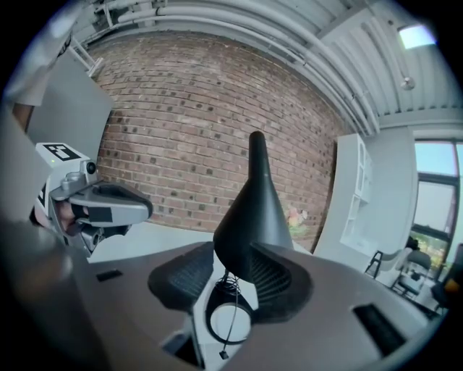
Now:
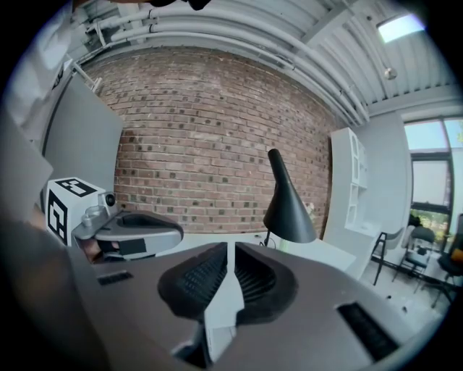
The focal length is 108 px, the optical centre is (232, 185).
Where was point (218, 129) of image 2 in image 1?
[210, 115]
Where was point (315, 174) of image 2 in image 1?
[315, 179]
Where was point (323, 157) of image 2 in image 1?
[326, 162]
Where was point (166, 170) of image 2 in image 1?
[147, 154]
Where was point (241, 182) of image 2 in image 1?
[228, 177]
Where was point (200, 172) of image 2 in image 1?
[183, 160]
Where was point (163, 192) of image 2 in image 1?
[141, 177]
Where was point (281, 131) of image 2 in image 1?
[282, 126]
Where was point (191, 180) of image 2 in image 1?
[172, 167]
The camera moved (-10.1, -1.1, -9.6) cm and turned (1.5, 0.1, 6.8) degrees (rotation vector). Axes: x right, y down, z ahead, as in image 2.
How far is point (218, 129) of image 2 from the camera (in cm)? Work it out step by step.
In image 1: (210, 115)
Lens distortion: too large to triangulate
Depth by eye ≈ 74.3 cm
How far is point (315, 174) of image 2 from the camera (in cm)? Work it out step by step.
In image 1: (315, 179)
Lens distortion: too large to triangulate
Depth by eye ≈ 106.7 cm
